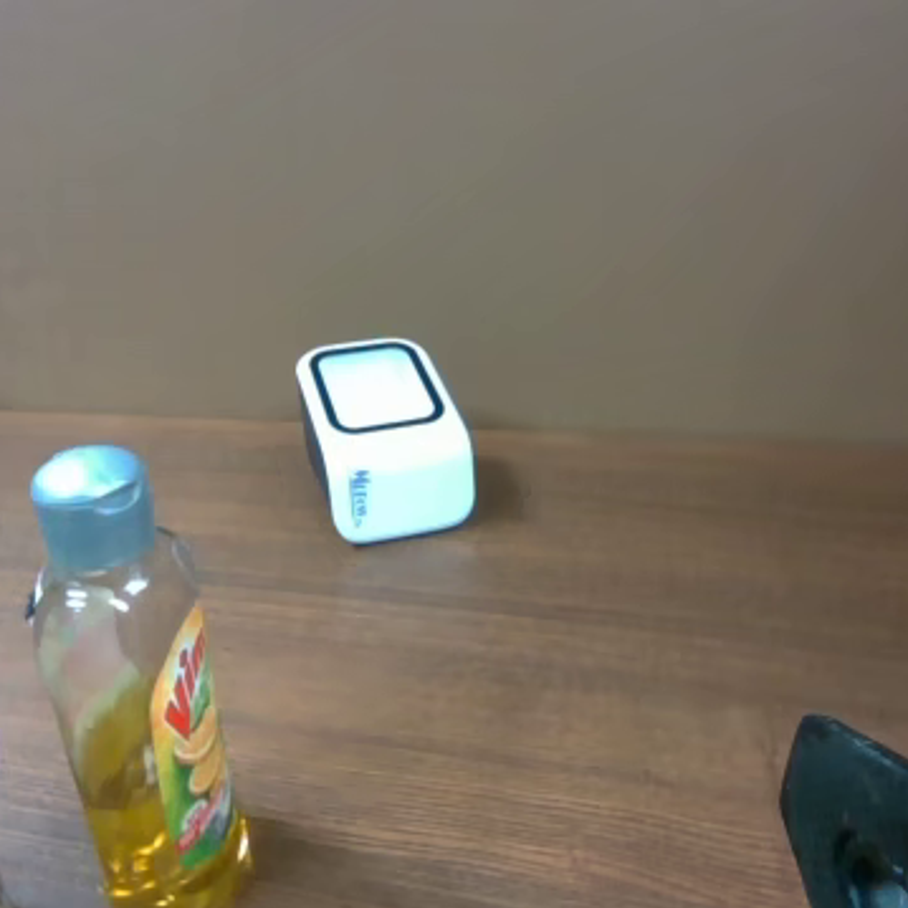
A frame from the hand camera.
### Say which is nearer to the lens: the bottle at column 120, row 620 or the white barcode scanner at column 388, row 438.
The bottle

